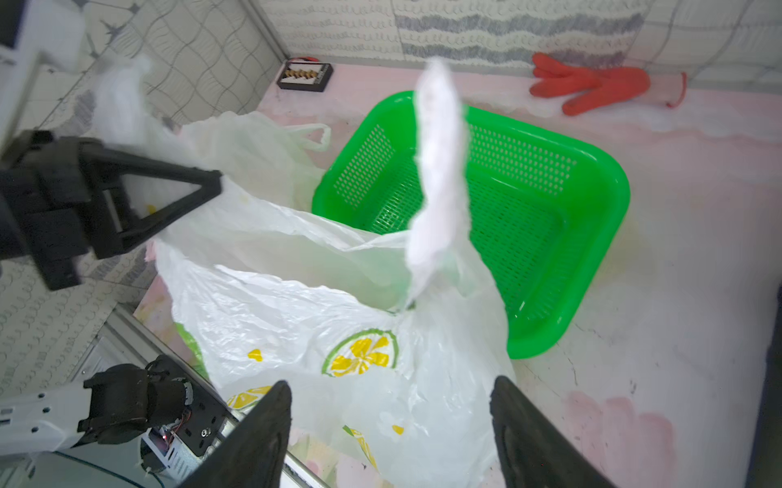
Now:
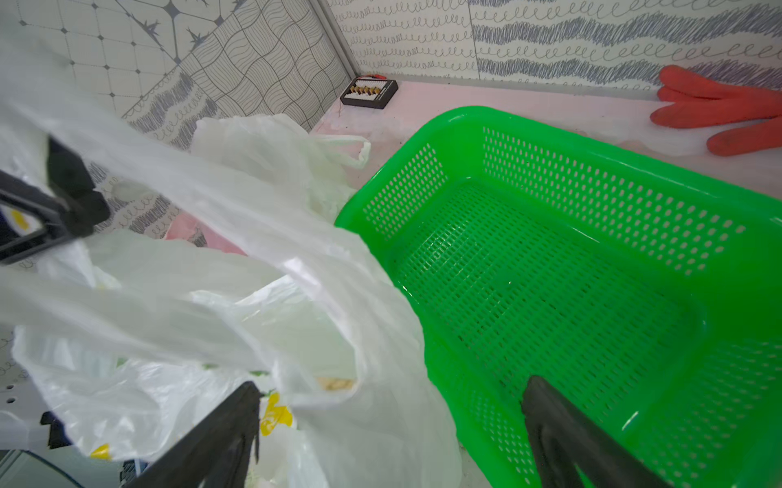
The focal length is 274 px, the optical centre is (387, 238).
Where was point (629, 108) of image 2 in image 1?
[517, 83]
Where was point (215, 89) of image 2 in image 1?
[142, 84]
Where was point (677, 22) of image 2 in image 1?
[538, 21]
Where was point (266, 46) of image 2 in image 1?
[190, 33]
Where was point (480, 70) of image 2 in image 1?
[405, 53]
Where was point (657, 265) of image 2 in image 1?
[539, 192]
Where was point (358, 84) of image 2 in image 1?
[293, 68]
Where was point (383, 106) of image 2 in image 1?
[322, 89]
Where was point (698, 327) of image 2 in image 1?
[562, 226]
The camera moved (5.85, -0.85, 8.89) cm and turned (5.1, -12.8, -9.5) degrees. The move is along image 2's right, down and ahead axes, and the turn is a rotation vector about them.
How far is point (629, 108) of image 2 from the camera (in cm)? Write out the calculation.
Match in image 1: (517, 83)
Lens distortion: small, but non-square pixels can throw off triangulation
Depth ≈ 37.0 cm
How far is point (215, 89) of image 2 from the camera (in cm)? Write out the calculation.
Match in image 1: (142, 84)
Lens distortion: small, but non-square pixels can throw off triangulation
Depth ≈ 58.4 cm
